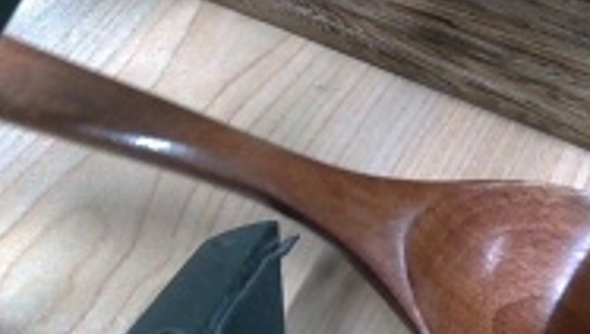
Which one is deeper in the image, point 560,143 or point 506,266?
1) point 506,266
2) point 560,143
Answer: 2)
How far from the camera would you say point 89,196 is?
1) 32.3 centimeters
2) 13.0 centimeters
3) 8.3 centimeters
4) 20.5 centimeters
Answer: 2)
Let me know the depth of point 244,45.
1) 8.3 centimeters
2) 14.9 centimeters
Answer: 2)
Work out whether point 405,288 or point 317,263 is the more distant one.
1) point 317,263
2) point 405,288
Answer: 1)
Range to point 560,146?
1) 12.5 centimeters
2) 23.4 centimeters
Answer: 1)
